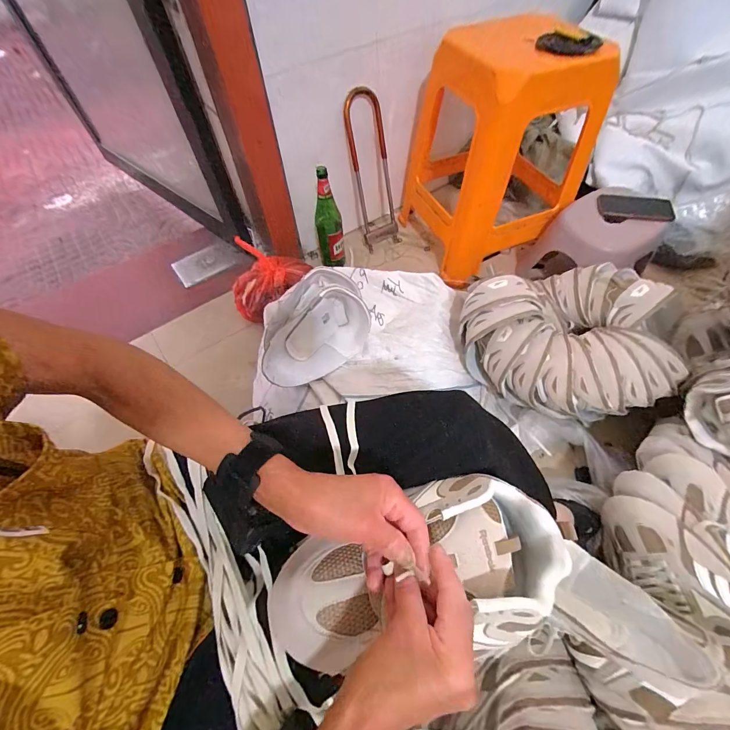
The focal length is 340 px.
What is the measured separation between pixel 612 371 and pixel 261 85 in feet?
2.631

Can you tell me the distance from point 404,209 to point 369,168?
0.546 ft

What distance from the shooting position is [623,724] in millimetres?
398

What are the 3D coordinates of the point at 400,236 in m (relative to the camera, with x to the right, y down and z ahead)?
(0.103, -0.376, 1.005)

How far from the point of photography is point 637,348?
23.67 inches

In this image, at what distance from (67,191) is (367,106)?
1131 mm

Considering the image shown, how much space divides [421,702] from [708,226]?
1.371 meters

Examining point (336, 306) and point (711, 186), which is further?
point (711, 186)

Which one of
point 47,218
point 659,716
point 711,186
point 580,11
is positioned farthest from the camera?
point 47,218

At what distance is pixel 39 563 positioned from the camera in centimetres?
19.9

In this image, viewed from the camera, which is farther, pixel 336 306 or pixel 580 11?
pixel 580 11

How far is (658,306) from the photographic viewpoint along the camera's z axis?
24.87 inches

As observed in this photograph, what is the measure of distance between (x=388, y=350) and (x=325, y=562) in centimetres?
50.4

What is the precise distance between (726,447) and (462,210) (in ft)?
2.155

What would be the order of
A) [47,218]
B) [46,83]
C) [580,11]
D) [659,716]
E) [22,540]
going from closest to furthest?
[22,540], [659,716], [580,11], [47,218], [46,83]

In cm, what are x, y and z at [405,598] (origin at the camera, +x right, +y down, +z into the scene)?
(2.8, 16.2, 23.9)

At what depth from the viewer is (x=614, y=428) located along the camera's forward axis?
0.731m

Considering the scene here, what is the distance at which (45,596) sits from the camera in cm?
20.8

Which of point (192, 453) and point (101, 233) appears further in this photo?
point (101, 233)

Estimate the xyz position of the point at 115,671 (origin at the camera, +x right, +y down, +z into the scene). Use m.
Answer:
(-0.178, 0.219, 0.246)

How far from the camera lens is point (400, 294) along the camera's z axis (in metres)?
0.801

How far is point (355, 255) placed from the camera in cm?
104.9

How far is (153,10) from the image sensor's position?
571 mm
